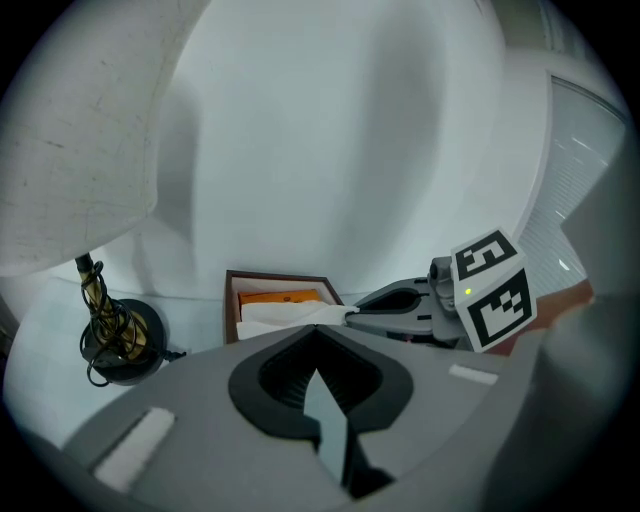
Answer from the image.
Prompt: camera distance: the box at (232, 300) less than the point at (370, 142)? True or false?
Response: True.

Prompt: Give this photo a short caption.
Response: Gripper reaching into a box beside a lamp

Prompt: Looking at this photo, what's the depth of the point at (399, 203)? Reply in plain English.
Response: The point at (399, 203) sits 33.4 centimetres from the camera.

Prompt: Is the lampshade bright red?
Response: No, it's off-white.

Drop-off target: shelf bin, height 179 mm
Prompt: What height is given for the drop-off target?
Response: The drop-off target's height is given as 179 mm.

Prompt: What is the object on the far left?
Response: A table lamp

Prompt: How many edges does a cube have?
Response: Twelve

